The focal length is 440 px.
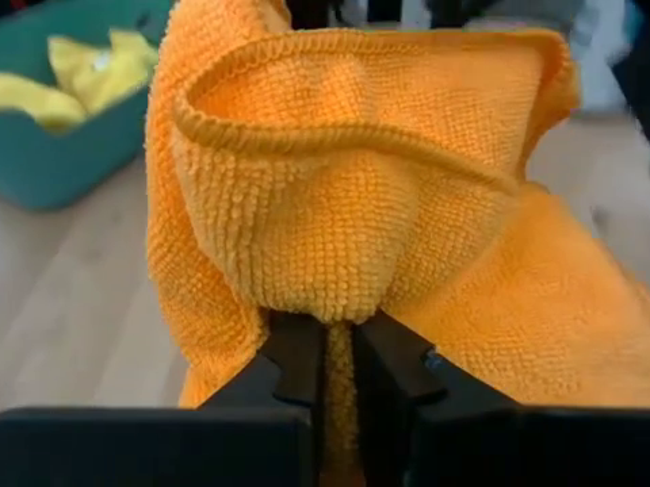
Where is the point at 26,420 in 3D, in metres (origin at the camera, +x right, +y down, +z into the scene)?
(-0.024, 0.014, 0.032)

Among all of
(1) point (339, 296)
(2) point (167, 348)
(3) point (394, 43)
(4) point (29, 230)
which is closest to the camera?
(1) point (339, 296)

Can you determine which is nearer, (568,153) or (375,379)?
(375,379)

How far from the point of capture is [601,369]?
0.354 ft

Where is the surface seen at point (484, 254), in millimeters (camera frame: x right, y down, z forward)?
(41, 3, 118)

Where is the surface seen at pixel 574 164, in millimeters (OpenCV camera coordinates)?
(240, -76, 440)

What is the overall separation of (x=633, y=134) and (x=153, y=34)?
54.4cm

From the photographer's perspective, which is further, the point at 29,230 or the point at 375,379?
the point at 29,230

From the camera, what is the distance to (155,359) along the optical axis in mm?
302

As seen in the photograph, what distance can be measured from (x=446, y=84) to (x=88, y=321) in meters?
0.318

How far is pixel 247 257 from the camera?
0.089 meters

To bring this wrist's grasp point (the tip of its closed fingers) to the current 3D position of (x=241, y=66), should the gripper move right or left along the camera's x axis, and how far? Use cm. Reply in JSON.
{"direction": "left", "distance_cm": 2.0}

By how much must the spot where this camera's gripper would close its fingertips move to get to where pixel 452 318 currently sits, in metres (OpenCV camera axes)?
(0.030, -0.001, 0.001)

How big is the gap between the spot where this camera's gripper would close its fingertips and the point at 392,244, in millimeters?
27

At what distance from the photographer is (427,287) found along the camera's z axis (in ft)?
0.366

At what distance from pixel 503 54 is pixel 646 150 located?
0.427 meters

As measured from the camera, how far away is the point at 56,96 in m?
0.441

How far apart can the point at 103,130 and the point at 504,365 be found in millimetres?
434

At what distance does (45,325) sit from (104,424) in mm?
357

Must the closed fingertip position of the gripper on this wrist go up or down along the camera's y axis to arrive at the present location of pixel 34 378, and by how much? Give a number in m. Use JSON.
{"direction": "down", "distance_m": 0.075}

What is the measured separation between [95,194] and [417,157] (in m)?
0.421

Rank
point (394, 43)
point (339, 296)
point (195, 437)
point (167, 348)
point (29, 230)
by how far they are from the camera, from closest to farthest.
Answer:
point (195, 437)
point (339, 296)
point (394, 43)
point (167, 348)
point (29, 230)

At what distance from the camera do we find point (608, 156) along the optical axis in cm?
44.6

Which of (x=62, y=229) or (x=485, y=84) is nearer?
(x=485, y=84)

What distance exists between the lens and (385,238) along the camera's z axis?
9.5cm

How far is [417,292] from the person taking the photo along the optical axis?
0.111m

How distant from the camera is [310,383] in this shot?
0.212 feet
